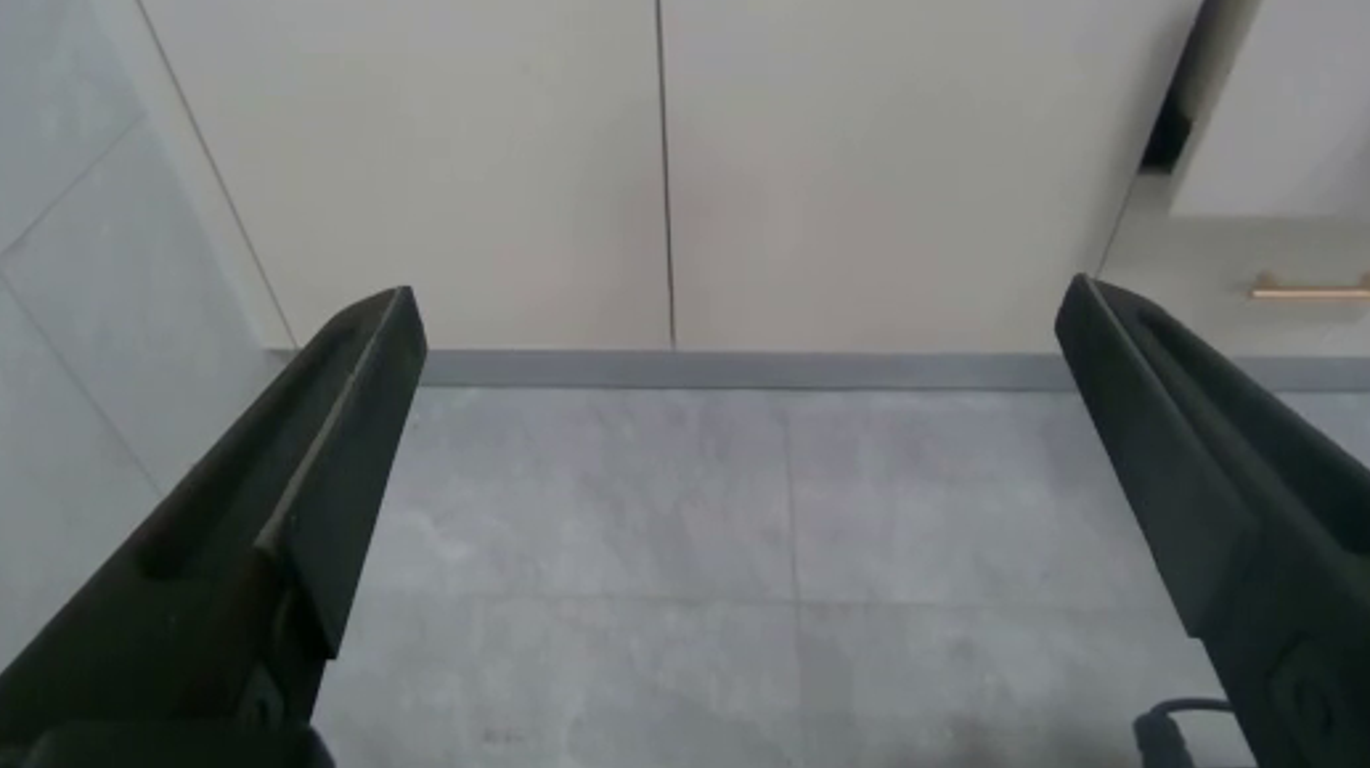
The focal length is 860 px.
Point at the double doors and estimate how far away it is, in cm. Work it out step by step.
Position in the image: (629, 101)
Edges: (189, 107), (1154, 107)
Size in the image = 1154 − 189 = 965 px
Physical size ≈ 79.3 cm
Depth = focal length × physical size ÷ size in the image = 860 × 79.3 ÷ 965 = 70.7 cm
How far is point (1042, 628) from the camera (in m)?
0.788
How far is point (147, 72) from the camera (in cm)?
68.5
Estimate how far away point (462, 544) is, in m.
0.858
